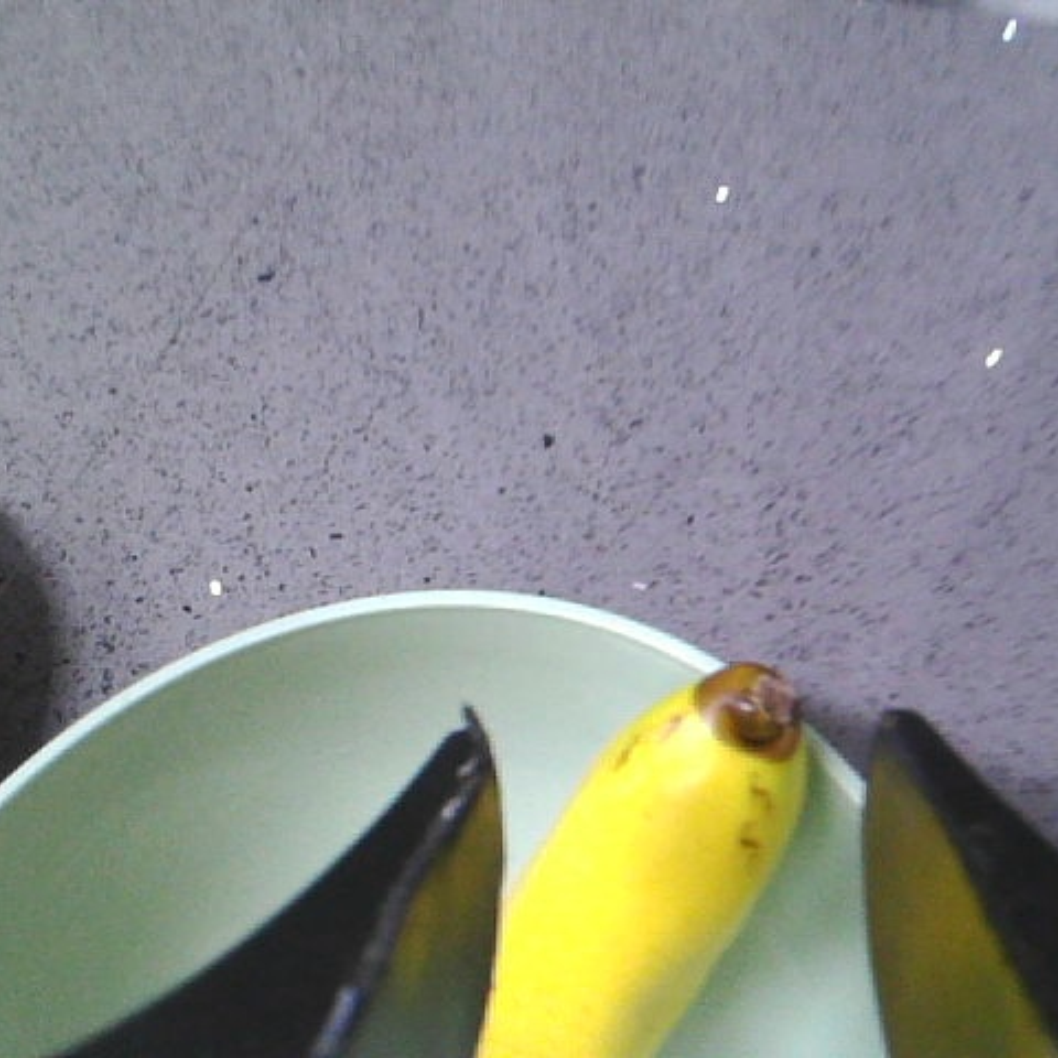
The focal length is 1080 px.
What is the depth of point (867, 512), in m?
0.315
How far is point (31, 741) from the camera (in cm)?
29.7
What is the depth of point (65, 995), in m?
0.210
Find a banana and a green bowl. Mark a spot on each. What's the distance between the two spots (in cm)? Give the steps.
Banana: at (649, 871), depth: about 17.3 cm
Green bowl: at (190, 805), depth: about 21.9 cm
Difference in the image plane: about 9.3 cm
Depth difference = 21.9 - 17.3 = 4.6 cm
Distance = sqrt(difference in the image plane^2 + depth difference^2) = sqrt(9.3^2 + 4.6^2) = 10.4 cm
